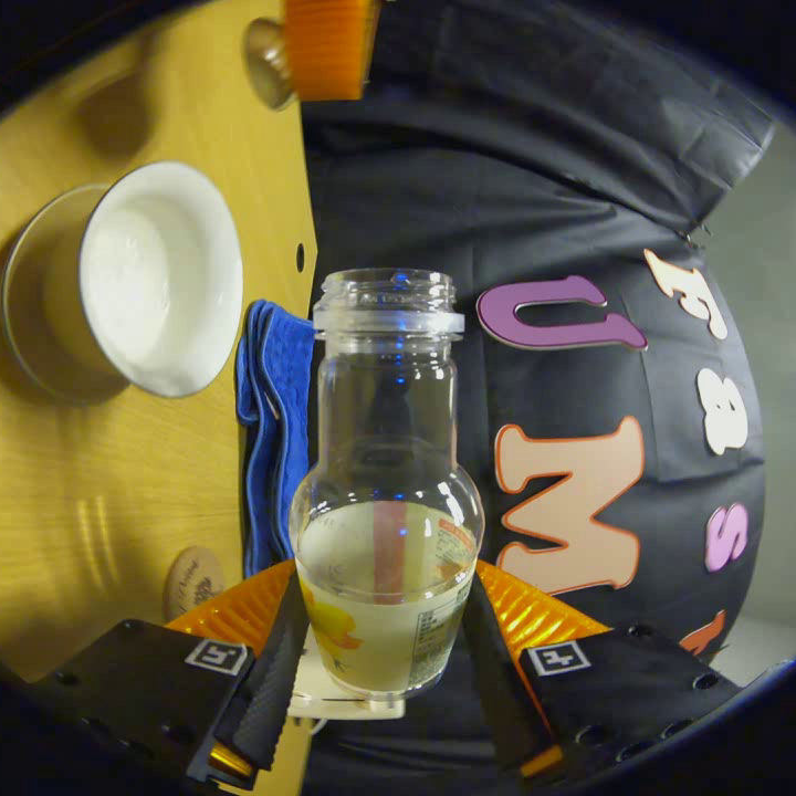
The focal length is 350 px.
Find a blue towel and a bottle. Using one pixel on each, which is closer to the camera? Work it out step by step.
Blue towel: pixel (275, 346), depth ≈ 38.5 cm
Bottle: pixel (384, 515), depth ≈ 9.1 cm
Compare the depths: 9.1 < 38.5
Answer: bottle
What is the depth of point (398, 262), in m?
0.667
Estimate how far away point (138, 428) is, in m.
0.177
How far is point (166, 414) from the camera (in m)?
0.209
